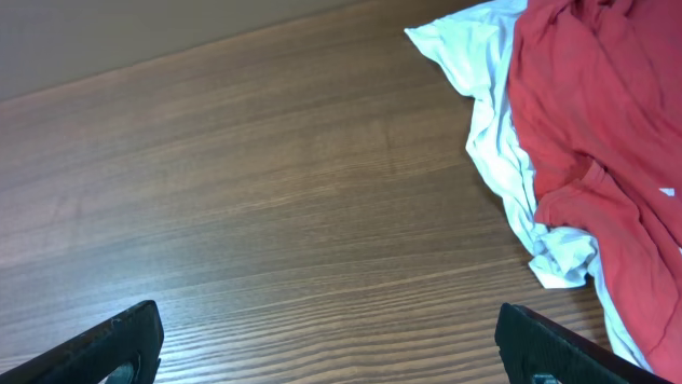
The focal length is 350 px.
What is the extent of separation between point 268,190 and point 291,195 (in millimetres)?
34

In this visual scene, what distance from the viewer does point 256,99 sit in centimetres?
53.2

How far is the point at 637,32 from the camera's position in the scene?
44.6 cm

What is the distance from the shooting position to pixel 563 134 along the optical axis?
395mm

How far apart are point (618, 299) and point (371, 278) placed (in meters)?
0.207

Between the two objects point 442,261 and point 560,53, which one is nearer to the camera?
point 442,261

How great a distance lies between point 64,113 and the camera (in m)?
0.610

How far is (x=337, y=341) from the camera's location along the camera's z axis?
1.091ft

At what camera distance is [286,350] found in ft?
1.105

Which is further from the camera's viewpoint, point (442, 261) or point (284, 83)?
point (284, 83)

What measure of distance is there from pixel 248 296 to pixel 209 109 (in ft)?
1.025

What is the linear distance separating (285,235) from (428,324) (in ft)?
0.589

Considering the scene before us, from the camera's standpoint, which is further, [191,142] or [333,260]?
[191,142]

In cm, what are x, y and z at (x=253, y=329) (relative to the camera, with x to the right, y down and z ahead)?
(-8.9, 13.9, 35.2)

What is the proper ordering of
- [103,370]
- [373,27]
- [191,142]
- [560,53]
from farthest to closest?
[373,27] → [191,142] → [560,53] → [103,370]

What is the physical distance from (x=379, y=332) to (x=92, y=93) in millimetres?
652

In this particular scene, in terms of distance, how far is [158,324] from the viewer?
0.302ft

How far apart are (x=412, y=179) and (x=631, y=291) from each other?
220 mm

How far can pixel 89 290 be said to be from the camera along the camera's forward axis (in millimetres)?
411

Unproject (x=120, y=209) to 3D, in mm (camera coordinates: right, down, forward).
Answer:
(-299, 24, 468)

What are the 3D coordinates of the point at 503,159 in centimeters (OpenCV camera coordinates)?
(18.2, -3.7, 39.2)

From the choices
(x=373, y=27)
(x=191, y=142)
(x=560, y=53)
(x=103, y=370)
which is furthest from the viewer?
(x=373, y=27)

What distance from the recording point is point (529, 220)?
0.350 m
